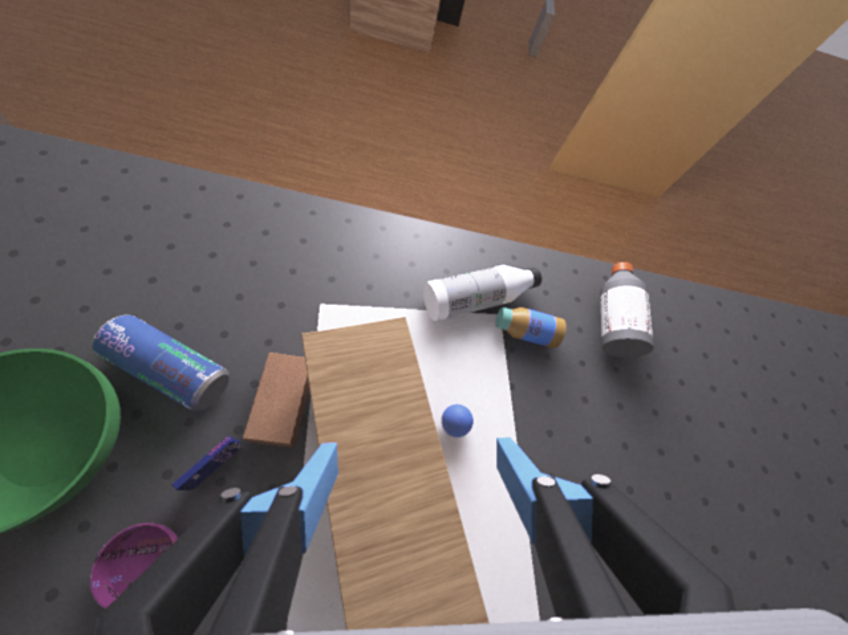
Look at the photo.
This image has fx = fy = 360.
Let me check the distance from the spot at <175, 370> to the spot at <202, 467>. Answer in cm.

10.4

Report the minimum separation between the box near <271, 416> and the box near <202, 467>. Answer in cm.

0.8

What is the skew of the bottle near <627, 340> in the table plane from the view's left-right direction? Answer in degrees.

79

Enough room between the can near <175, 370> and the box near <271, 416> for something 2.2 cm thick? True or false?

True

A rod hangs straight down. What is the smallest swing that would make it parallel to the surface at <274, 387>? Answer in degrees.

90

